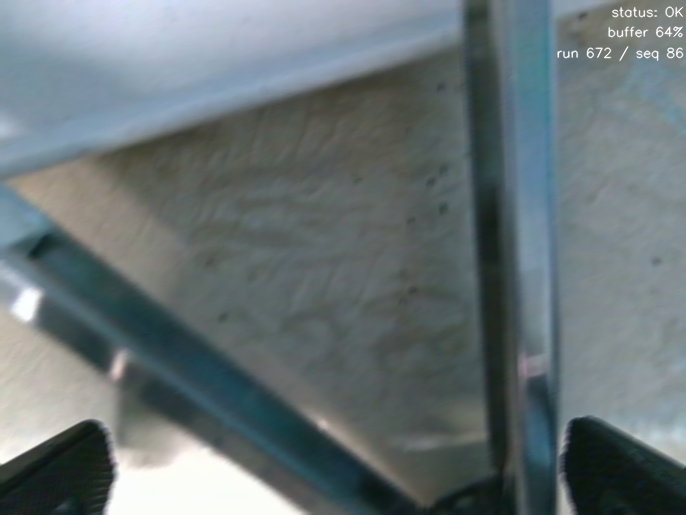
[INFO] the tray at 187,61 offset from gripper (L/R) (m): 0.029 left
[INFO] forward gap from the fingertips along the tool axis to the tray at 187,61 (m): 0.027
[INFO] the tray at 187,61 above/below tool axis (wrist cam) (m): 0.070 up
